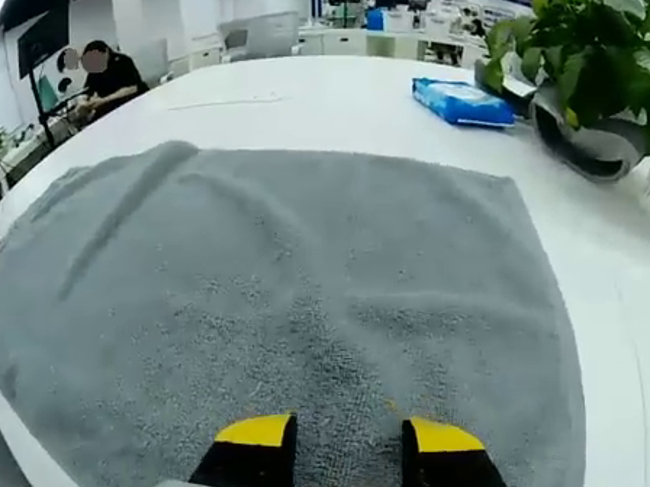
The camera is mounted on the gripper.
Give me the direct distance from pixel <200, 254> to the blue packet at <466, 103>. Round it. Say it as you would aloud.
Thirty-eight centimetres.
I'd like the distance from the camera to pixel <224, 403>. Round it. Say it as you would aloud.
Twelve centimetres.
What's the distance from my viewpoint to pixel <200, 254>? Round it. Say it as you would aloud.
Twenty centimetres.
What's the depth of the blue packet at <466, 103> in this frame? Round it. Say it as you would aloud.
Thirty-six centimetres.
